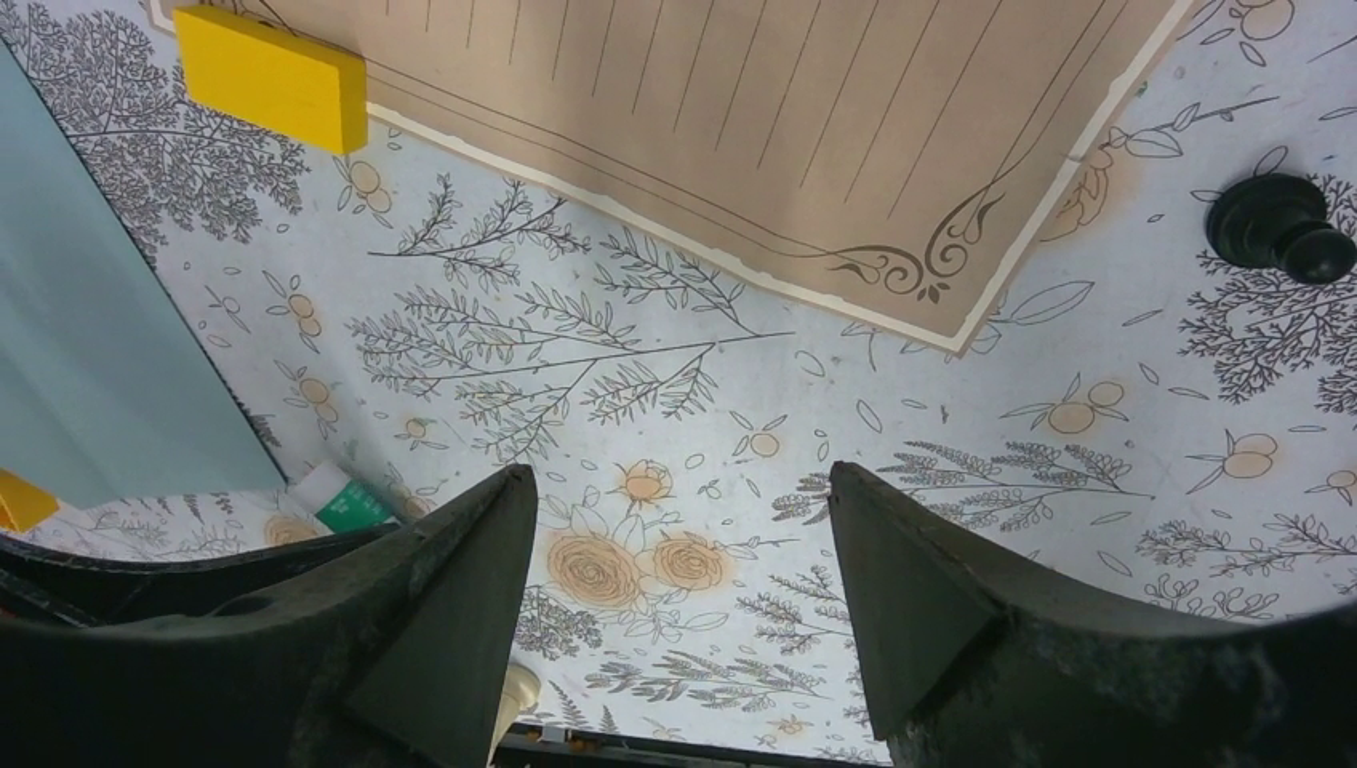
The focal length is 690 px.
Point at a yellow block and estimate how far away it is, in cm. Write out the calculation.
Location: (266, 76)
Endpoints: (181, 47), (365, 111)
Size in pixels = √((365 - 181)² + (111 - 47)²) = 195 px
Actual size ≈ 5.1 cm
Distance from the camera = focal length × actual size / size in pixels = 690 × 5.1 / 195 = 18.0 cm
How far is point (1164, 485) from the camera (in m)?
0.198
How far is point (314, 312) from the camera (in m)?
0.243
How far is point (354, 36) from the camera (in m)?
0.189
